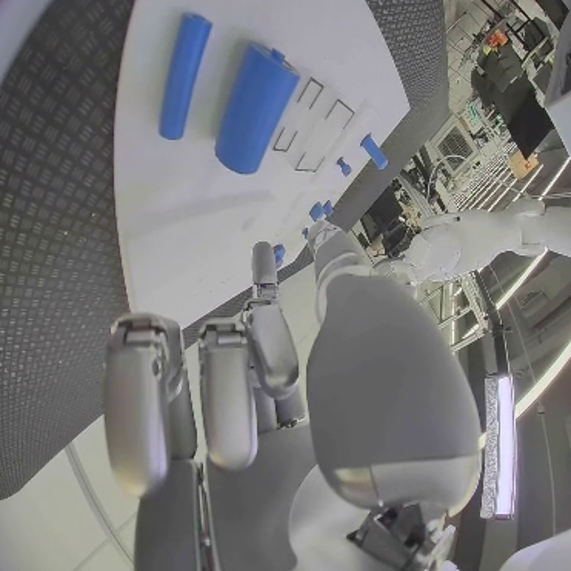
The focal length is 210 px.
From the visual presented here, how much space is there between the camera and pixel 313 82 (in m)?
0.119

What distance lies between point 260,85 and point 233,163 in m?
0.043

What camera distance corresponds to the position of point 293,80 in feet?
0.303

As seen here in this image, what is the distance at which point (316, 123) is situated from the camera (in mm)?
157

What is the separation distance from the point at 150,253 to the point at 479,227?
1.771ft

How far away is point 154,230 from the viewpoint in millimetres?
150

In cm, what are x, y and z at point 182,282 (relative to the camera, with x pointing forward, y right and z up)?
(23.5, -12.4, 0.4)

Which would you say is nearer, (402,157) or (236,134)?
(236,134)

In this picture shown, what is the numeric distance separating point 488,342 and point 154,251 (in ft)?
11.723

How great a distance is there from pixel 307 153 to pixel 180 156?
142mm

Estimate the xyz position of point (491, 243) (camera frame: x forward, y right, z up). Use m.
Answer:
(0.293, 0.426, 0.080)

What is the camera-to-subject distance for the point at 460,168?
1749 mm

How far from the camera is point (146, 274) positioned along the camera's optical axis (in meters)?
0.179

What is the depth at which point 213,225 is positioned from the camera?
0.668 ft

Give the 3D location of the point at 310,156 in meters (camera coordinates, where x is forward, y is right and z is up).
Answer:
(0.224, 0.026, 0.121)

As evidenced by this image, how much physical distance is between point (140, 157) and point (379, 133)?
313mm

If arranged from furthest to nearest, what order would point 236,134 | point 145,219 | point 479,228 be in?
point 479,228 → point 145,219 → point 236,134

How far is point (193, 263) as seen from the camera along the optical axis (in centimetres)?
22.6

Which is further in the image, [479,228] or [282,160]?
[479,228]

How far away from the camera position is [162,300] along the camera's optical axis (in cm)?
22.6

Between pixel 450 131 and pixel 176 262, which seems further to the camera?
pixel 450 131

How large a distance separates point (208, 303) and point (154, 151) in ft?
0.846

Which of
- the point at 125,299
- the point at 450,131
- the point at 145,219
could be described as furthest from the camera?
the point at 450,131
